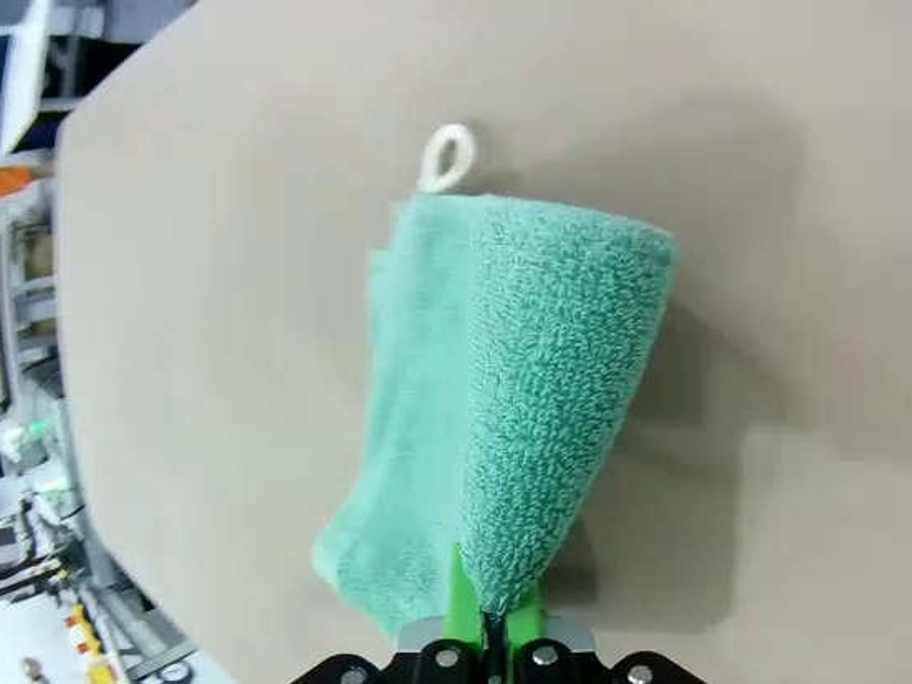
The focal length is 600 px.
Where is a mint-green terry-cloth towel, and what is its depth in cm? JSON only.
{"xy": [515, 307], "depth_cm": 11.3}
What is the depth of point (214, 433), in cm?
40.5
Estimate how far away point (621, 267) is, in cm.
10.8
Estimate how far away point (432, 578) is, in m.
0.187
